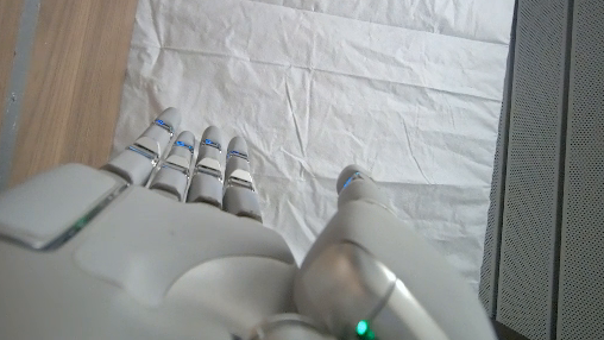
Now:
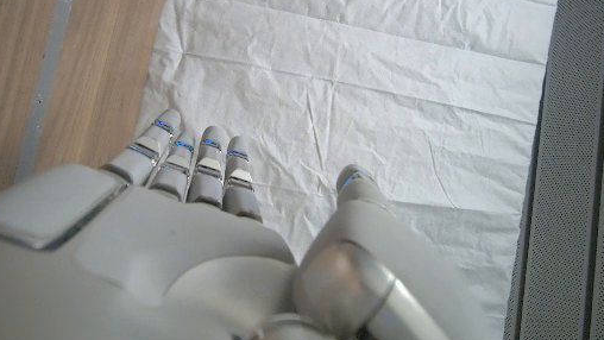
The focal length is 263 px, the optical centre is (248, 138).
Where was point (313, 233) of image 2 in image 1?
[298, 218]
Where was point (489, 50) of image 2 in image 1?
[456, 32]
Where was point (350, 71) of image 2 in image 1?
[326, 59]
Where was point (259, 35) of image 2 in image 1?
[236, 26]
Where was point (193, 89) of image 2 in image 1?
[172, 83]
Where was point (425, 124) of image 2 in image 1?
[399, 106]
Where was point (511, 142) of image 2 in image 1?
[480, 118]
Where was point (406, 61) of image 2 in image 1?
[379, 46]
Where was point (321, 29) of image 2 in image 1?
[297, 18]
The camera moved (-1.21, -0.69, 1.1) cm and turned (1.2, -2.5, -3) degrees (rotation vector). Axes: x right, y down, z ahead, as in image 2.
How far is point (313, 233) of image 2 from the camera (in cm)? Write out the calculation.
In image 1: (298, 218)
Lens distortion: small, but non-square pixels can throw off triangulation
Estimated depth ≈ 50.3 cm
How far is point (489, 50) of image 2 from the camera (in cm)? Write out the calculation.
In image 1: (456, 32)
Lens distortion: small, but non-square pixels can throw off triangulation
Estimated depth ≈ 56.6 cm
